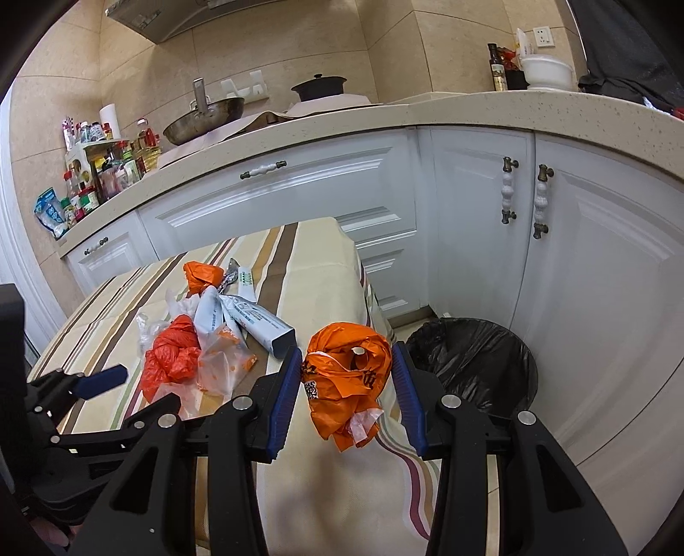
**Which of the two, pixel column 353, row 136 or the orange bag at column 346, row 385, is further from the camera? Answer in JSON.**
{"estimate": "pixel column 353, row 136"}

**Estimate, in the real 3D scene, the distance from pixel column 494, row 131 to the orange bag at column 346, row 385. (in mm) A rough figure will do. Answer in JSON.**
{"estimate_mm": 473}

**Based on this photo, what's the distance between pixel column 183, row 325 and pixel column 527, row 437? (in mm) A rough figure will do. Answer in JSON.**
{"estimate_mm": 272}

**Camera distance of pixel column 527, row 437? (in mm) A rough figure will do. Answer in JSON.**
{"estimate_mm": 54}

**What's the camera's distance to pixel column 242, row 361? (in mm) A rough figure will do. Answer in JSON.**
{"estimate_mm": 208}

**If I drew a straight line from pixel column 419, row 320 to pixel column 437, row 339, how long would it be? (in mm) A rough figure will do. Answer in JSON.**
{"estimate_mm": 466}

